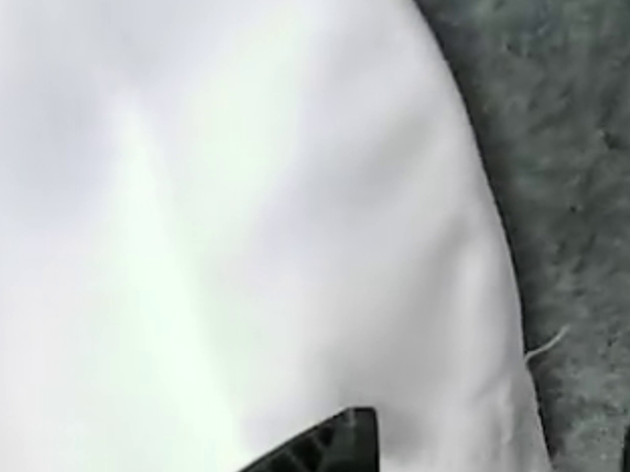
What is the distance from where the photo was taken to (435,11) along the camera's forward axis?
11.9cm

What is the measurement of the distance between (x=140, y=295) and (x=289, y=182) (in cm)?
2.8

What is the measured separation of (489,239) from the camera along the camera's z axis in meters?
0.127

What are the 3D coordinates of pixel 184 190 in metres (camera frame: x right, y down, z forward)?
(-0.018, -0.006, 0.129)

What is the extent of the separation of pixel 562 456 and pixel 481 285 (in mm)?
31

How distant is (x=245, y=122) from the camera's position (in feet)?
0.412

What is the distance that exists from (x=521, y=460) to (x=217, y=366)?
0.048m

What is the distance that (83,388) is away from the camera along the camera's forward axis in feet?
0.459

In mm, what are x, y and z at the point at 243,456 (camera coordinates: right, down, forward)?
(-11, 34, 141)

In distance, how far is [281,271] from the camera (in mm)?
131

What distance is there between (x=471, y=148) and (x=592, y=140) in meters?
0.016

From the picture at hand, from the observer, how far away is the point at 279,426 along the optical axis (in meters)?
0.139

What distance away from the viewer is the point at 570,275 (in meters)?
0.127

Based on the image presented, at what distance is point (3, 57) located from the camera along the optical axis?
12.6cm

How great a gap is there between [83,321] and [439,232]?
0.053 metres

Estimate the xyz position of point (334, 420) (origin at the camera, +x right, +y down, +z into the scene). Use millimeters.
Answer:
(3, 25, 125)

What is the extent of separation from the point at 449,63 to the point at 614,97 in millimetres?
22

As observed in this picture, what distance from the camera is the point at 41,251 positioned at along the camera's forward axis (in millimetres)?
134
